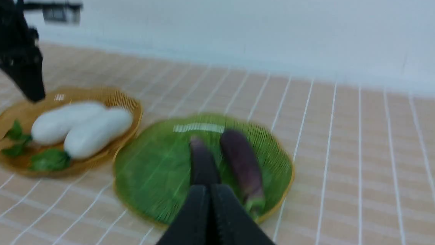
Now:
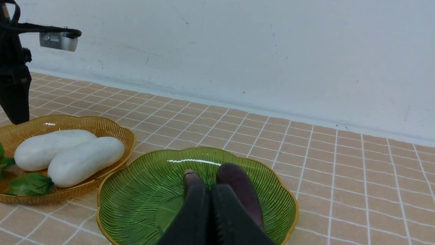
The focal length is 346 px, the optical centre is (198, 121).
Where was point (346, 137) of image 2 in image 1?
[344, 92]
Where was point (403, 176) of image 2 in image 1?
[397, 130]
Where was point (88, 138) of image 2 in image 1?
[98, 110]
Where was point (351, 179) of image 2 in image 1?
[347, 136]
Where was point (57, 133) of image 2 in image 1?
[68, 105]
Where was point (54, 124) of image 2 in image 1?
[64, 96]
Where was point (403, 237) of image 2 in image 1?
[391, 192]
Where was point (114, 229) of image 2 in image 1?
[130, 196]
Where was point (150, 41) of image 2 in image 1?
[148, 4]
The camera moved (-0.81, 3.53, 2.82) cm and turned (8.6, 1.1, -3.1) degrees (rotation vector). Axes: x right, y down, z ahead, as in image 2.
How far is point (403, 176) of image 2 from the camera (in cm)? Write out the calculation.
In image 1: (397, 130)
Lens distortion: small
Without the rotation = (397, 130) rotated by (-8.6, -1.1, 3.1) degrees = (389, 193)
Disparity in y = 193 - 176 = 17 px
Pixels from centre = 193 - 121 = 72 px
Depth = (focal length * move down - pixels from centre * move ahead) / disparity = (346 * 3.53 - 72 * 2.82) / 17 = (1221.38 - 203.04) / 17 = 1018.34 / 17 = 59.9 cm
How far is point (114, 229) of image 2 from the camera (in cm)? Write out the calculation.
In image 1: (130, 196)
Lens distortion: small
Without the rotation = (130, 196) rotated by (-8.6, -1.1, 3.1) degrees = (114, 249)
Disparity in y = 249 - 229 = 20 px
Pixels from centre = 249 - 121 = 128 px
Depth = (focal length * move down - pixels from centre * move ahead) / disparity = (346 * 3.53 - 128 * 2.82) / 20 = (1221.38 - 360.96) / 20 = 860.42 / 20 = 43.0 cm
